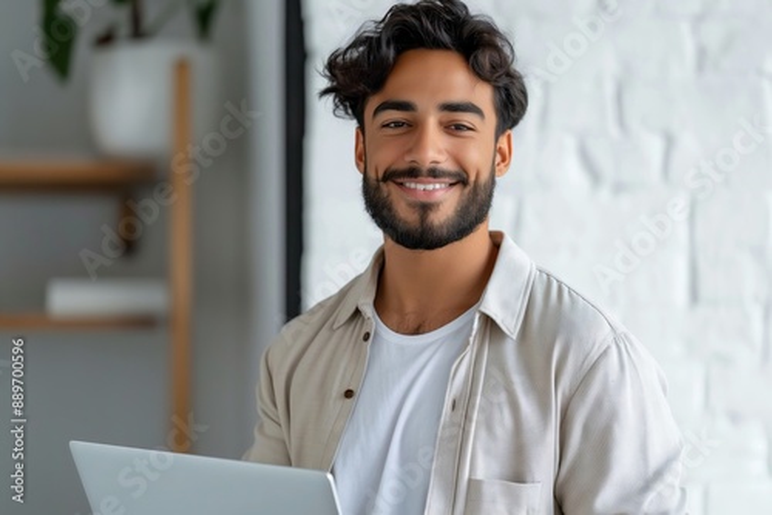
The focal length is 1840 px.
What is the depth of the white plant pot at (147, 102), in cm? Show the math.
Edge pixels: (87, 96), (213, 96)
Actual size ≈ 16.1 cm
Size in the image = 213 - 87 = 126 px
Distance from the camera = focal length * actual size / size in the image = 1840 * 16.1 / 126 = 235.1 cm
